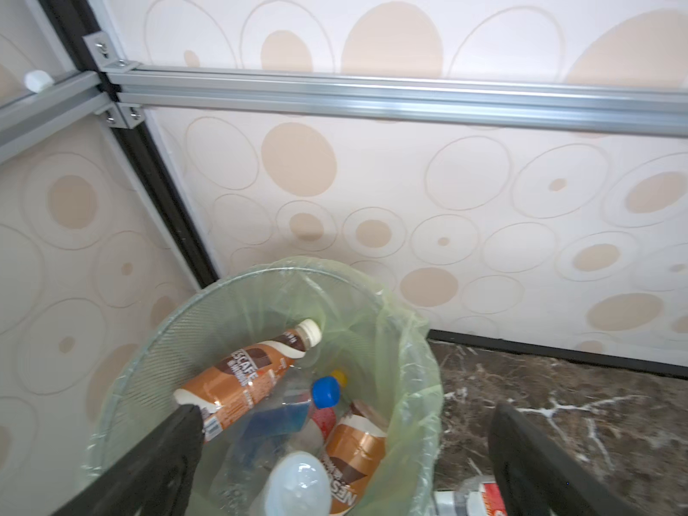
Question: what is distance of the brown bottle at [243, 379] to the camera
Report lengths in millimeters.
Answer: Approximately 299 mm.

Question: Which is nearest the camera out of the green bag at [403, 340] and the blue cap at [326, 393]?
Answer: The green bag.

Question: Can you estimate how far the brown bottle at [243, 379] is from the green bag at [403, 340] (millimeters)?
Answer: Approximately 171 mm.

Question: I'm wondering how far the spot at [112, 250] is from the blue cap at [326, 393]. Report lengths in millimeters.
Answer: Approximately 339 mm.

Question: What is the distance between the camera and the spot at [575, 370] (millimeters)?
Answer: Approximately 535 mm.

